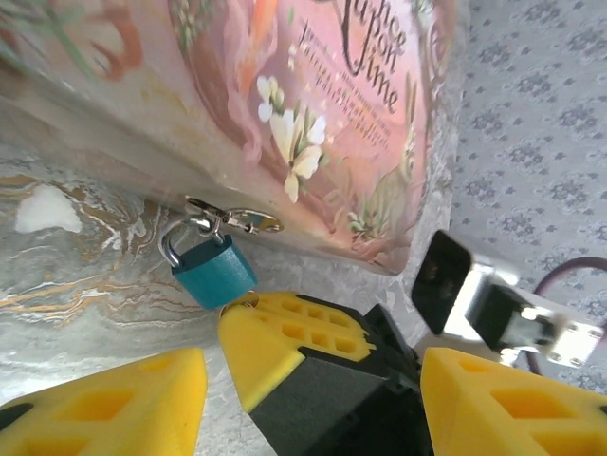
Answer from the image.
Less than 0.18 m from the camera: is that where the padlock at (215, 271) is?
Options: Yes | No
Yes
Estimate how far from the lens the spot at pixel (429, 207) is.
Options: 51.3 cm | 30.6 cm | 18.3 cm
51.3 cm
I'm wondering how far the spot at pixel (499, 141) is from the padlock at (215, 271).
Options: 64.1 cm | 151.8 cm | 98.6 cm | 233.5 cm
64.1 cm
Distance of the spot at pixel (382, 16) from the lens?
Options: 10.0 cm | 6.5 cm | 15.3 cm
15.3 cm
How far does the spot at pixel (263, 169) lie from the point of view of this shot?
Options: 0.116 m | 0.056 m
0.116 m
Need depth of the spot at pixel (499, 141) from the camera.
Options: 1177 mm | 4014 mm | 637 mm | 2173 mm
637 mm
